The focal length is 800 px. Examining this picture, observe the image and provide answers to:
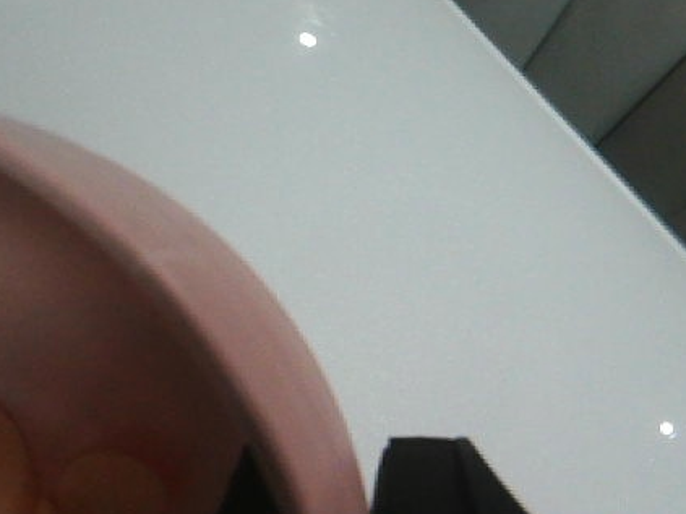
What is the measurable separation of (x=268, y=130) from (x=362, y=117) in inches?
3.00

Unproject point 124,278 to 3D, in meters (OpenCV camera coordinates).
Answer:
(-0.038, 0.004, 0.138)

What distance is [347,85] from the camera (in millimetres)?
543

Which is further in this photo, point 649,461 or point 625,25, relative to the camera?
point 625,25

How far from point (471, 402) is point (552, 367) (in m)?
0.07

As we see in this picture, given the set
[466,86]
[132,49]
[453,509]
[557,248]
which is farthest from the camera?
[466,86]

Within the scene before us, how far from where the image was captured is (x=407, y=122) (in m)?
0.55

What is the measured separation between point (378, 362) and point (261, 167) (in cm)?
13.4

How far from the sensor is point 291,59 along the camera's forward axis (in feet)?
1.75

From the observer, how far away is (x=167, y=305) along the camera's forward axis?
0.453ft

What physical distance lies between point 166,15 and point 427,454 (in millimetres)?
448

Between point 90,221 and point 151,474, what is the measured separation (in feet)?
0.16

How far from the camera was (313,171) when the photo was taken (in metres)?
0.48

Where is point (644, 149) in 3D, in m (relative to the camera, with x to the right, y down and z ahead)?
(0.327, -0.116, 0.878)

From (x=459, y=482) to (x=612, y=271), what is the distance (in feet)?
1.55

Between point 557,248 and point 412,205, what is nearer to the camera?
point 412,205

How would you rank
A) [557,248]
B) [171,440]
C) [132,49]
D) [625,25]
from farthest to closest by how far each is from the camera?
[625,25] > [557,248] > [132,49] > [171,440]

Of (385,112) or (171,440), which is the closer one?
(171,440)

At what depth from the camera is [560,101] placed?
36.16 inches

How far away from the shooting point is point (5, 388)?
5.93 inches

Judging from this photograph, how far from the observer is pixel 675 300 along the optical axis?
0.56 metres

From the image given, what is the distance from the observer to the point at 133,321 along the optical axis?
144mm

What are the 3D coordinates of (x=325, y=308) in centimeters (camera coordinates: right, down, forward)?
(-0.9, 2.7, 41.6)
